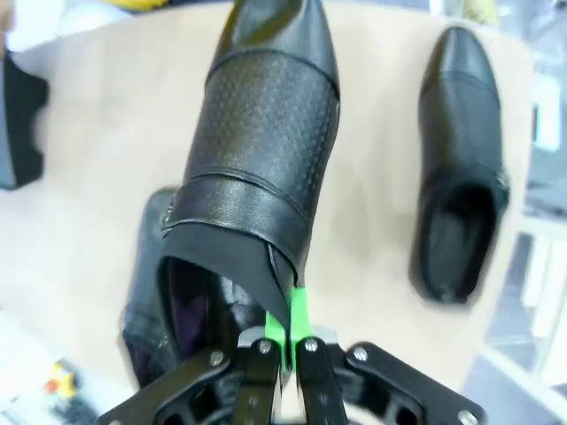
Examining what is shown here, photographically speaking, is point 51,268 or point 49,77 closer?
point 49,77

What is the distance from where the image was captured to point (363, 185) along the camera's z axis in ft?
1.034

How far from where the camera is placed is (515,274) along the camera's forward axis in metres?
1.068

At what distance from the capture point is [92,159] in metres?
0.391

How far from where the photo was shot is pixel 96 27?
14.03 inches

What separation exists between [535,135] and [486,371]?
109.1 cm

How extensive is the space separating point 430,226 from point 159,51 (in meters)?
0.356

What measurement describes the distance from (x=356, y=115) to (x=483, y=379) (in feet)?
4.790

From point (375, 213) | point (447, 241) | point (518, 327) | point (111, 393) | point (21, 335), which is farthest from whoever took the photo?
point (518, 327)

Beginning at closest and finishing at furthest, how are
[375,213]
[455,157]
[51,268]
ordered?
1. [455,157]
2. [375,213]
3. [51,268]

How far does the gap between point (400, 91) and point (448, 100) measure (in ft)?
0.231

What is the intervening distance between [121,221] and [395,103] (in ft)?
1.189

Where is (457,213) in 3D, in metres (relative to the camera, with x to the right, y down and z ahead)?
(0.151, -0.003, 0.252)

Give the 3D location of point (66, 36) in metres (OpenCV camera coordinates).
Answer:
(-0.349, -0.290, 0.373)

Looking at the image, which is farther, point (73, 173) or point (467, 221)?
point (73, 173)

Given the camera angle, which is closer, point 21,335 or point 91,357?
point 91,357

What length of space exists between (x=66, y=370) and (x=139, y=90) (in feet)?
2.596

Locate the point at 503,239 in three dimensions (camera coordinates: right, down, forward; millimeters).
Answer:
(235, 23, 287)

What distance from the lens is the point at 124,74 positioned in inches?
14.07

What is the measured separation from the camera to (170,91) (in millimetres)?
346

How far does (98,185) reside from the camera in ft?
1.295

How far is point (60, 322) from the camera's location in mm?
476

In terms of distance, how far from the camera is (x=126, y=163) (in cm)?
37.7
